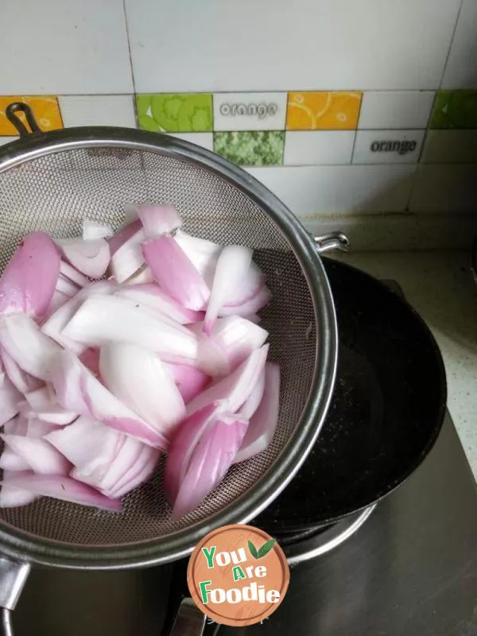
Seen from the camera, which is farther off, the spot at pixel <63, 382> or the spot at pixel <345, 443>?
The spot at pixel <345, 443>.

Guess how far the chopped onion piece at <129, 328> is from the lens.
~43.8 centimeters.

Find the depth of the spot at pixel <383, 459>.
~46.9 centimeters.

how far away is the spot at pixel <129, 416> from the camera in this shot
~41.7 centimeters.

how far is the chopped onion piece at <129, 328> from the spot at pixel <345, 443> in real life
~13.2 centimeters.

